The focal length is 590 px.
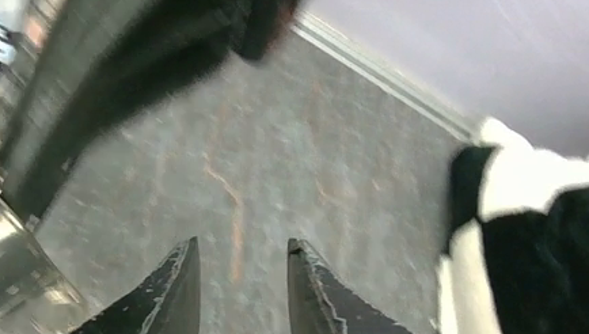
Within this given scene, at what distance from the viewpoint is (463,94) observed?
769 millimetres

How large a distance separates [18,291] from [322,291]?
3.53 inches

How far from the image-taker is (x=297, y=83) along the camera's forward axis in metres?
0.632

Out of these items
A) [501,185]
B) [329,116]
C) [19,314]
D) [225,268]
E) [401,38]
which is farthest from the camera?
[401,38]

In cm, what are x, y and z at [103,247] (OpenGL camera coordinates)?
(-15.7, -6.7, -47.0)

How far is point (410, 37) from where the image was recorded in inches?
28.40

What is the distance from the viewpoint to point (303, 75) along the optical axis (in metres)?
0.639

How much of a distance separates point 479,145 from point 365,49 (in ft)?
0.562

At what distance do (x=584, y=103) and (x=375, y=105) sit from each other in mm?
255

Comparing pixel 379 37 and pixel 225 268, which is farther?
pixel 379 37

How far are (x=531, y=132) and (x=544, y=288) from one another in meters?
0.324

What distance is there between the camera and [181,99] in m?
0.559

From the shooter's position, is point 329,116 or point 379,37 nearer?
point 329,116

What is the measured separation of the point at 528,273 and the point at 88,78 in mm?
473

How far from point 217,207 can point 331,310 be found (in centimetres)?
44.4

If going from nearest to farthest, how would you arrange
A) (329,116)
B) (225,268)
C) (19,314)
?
(19,314) < (225,268) < (329,116)

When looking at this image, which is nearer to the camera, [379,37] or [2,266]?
[2,266]

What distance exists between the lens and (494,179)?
58.8 centimetres

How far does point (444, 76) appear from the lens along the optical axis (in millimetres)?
755

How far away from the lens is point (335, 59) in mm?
671

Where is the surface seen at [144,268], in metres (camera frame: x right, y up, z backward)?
(-0.126, -0.085, -0.480)

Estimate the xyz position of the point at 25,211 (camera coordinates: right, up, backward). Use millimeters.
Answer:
(-69, -11, -144)

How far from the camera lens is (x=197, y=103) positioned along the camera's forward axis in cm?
56.5
